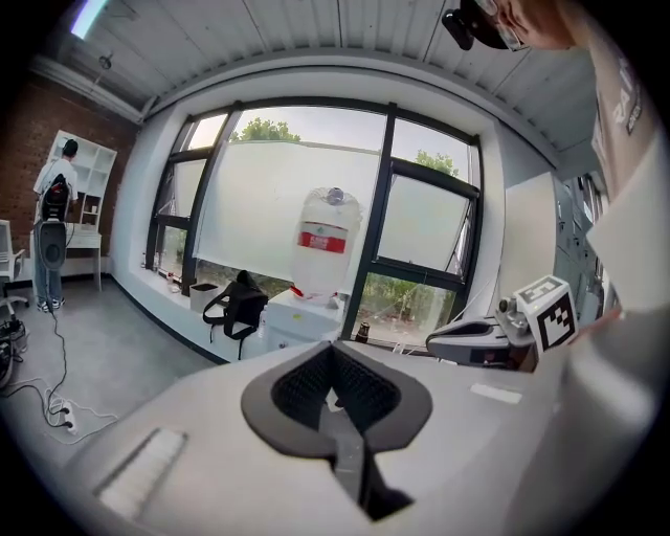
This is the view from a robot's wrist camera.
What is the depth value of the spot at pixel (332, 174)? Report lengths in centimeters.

Roughly 123.1 centimeters.

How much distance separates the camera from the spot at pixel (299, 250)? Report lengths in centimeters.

Somewhere near 61.2 centimeters.

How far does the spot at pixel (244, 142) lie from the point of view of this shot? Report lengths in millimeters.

It's 1271 millimeters away.

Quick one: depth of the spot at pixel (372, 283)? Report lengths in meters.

Maybe 1.291 meters.

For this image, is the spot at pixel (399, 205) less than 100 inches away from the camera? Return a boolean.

True

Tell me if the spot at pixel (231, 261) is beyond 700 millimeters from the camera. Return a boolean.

True

